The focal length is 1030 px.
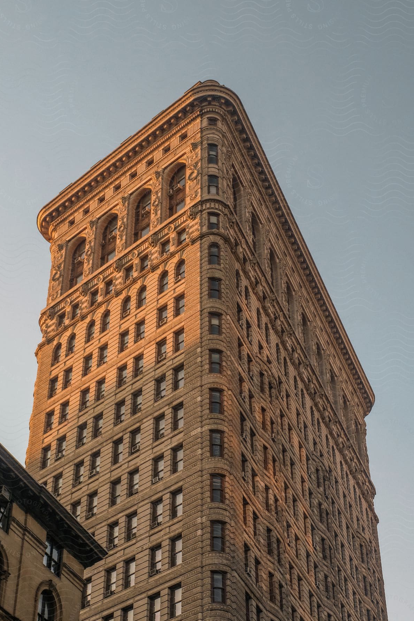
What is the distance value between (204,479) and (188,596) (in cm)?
924

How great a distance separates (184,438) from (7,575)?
99.2 ft

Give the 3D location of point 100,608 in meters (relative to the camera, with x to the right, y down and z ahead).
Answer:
(-7.93, 22.20, 76.53)

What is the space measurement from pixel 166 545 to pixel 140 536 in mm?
3592

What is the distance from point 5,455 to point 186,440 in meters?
27.9

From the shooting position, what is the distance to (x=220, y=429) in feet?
260

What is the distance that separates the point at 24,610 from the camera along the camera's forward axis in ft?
168

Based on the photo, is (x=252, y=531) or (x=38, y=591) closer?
(x=38, y=591)

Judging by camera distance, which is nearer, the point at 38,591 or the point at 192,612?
the point at 38,591

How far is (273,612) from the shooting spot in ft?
258

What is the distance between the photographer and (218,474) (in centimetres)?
7649

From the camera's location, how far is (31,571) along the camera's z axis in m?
53.1

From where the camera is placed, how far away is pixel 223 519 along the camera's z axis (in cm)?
7361

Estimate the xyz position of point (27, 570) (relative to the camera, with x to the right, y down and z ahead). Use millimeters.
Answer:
(-9239, 13367, 52727)

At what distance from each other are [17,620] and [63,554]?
7.28 m

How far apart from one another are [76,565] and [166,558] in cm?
1690

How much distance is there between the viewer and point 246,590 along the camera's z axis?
7385cm

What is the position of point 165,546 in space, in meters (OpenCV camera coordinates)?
(-3.07, 17.26, 75.04)

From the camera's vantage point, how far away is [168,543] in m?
74.9

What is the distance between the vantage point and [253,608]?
244ft

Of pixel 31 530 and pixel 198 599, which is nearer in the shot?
pixel 31 530
